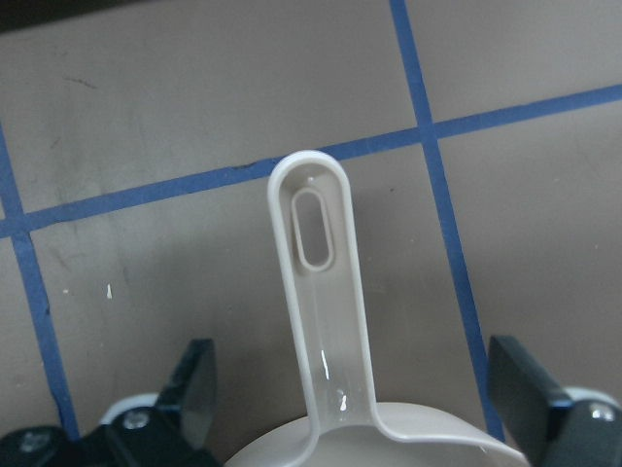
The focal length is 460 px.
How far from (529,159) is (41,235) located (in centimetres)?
28.7

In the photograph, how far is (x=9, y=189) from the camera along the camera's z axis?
0.249 meters

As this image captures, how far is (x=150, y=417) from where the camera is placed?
0.321 feet

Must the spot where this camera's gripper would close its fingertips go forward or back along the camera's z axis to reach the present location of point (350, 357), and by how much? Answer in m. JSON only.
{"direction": "forward", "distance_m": 0.038}

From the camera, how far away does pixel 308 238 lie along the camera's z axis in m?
0.264

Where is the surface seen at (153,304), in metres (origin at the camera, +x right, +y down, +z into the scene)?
(-0.093, 0.041, 0.256)

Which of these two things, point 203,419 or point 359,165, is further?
point 359,165

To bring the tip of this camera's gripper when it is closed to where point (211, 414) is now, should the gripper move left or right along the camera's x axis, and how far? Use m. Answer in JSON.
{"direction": "left", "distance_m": 0.043}

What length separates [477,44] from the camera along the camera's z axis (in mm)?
274

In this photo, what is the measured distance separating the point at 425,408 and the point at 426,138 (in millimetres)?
159

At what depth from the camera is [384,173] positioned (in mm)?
268

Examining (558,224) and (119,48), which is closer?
(119,48)

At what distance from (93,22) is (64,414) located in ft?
0.721

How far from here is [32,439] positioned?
0.296 feet

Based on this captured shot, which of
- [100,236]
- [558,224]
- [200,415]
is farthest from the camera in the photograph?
[558,224]

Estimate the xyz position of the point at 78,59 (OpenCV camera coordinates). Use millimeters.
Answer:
(-135, -96, 253)

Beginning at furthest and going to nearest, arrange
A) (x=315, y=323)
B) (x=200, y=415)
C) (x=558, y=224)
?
(x=558, y=224) → (x=315, y=323) → (x=200, y=415)

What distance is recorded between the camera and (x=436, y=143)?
272mm

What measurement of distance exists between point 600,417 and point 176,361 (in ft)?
0.714

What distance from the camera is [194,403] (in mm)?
118

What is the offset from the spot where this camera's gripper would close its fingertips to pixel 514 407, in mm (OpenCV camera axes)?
(42, 9, -35)

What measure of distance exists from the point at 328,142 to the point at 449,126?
0.074m

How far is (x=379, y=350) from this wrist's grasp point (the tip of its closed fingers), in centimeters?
11.5

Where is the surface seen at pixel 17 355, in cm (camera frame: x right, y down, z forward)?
(-16.6, 6.8, 24.9)

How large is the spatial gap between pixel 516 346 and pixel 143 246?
0.201 metres

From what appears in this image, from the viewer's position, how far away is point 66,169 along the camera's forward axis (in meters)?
0.252
